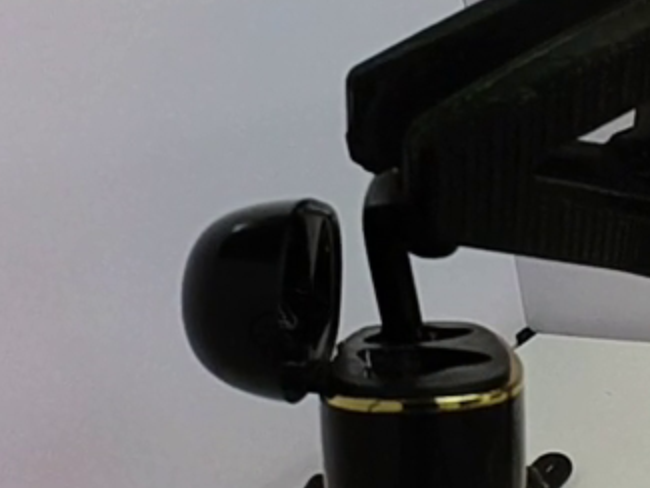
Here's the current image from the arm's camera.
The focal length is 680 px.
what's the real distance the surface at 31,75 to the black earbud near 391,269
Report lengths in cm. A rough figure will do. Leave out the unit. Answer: 56
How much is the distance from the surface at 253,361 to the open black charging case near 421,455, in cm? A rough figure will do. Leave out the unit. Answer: 2
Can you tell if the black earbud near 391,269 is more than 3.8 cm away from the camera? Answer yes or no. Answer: Yes
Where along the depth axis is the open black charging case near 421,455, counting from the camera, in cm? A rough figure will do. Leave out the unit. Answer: 6
